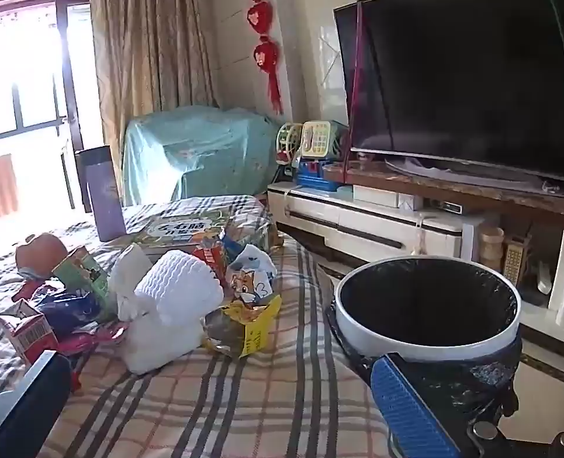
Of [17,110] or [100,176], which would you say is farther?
[17,110]

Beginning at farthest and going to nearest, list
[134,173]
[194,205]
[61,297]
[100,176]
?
1. [134,173]
2. [194,205]
3. [100,176]
4. [61,297]

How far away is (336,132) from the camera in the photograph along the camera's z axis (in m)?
1.748

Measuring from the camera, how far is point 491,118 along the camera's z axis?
1.109 m

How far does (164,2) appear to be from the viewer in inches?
92.78

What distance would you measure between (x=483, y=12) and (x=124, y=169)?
7.773ft

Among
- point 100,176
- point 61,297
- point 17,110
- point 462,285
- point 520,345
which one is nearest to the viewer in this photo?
point 520,345

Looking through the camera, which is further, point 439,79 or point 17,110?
point 17,110

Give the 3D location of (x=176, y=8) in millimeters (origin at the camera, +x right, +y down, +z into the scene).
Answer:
(-763, -1803, 2427)

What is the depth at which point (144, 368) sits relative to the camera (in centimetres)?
28.4

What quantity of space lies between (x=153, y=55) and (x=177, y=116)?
62.5cm

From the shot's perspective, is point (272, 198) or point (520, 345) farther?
point (272, 198)

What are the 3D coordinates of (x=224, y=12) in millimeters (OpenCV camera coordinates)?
(-393, -1767, 2524)

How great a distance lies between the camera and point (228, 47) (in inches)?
103.34

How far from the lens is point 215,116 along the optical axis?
2284mm

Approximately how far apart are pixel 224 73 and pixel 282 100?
91.9 centimetres

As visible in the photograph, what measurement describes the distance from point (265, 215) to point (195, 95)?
7.661 ft

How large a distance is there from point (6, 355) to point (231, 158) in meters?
1.760

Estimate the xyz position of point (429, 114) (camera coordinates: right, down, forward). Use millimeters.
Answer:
(614, -463, 1336)

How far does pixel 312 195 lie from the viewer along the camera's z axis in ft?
5.606

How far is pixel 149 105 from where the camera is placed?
8.211 feet

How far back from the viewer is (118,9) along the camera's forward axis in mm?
2142

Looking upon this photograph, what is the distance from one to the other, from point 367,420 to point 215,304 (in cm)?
15.6
